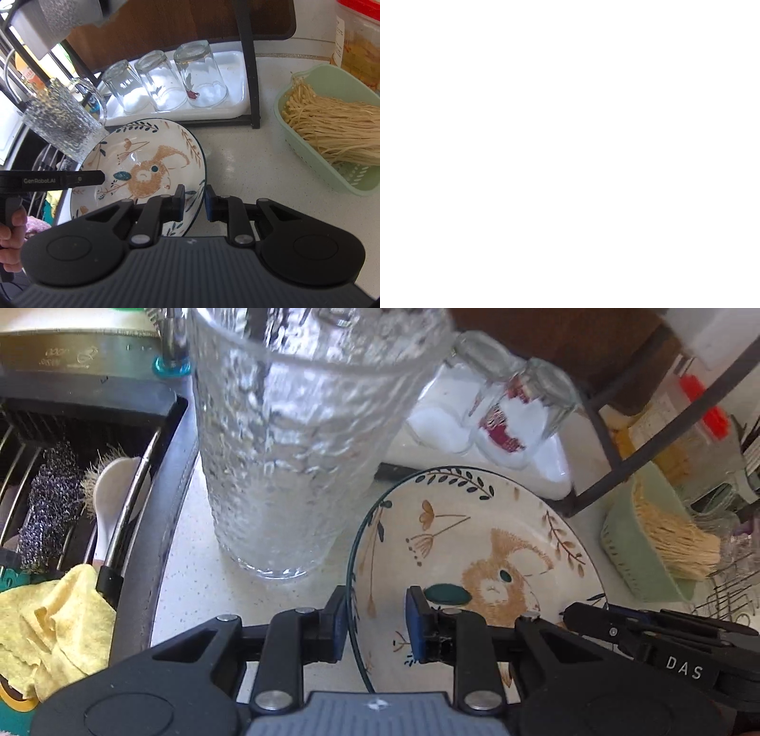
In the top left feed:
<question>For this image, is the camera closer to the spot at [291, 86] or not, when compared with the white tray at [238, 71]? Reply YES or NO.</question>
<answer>YES</answer>
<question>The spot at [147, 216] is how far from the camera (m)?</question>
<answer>The depth is 0.071 m.</answer>
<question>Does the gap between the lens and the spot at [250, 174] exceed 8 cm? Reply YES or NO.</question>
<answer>YES</answer>
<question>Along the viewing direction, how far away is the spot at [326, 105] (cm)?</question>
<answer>Approximately 13.1 cm.</answer>
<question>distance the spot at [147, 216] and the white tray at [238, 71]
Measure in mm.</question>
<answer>It comes to 260 mm.</answer>
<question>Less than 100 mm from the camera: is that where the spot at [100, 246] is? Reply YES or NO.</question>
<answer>YES</answer>
